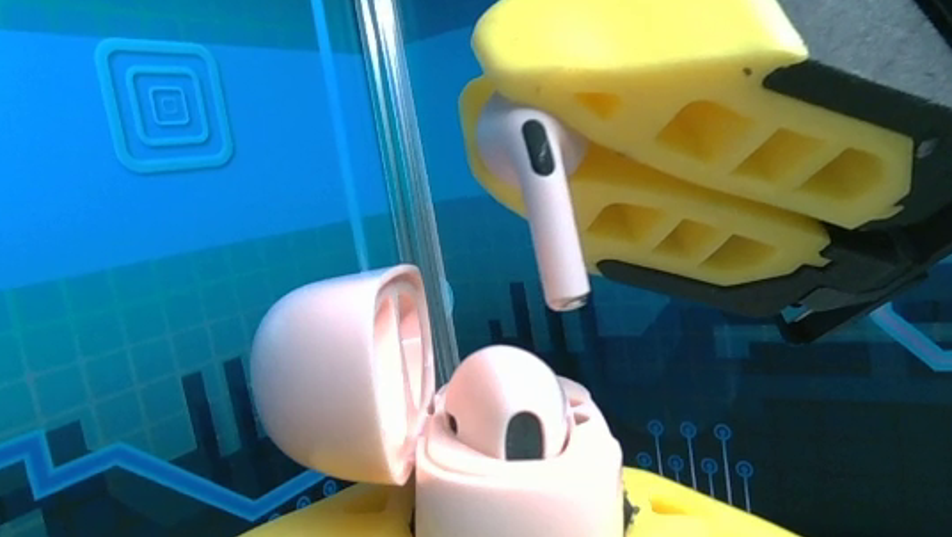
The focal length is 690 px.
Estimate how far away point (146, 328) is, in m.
0.587
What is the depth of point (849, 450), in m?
0.649
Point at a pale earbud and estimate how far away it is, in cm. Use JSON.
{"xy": [503, 400], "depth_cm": 6.6}
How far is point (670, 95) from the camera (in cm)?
8.6
